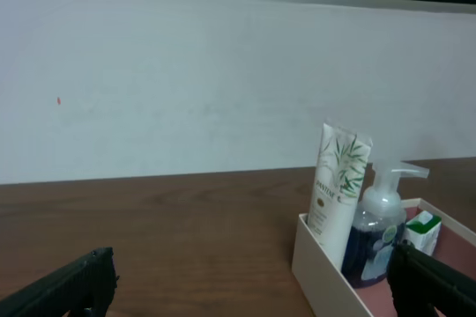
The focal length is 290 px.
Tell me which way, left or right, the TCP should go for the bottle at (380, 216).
right
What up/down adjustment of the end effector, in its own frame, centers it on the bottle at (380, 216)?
13.2 cm down
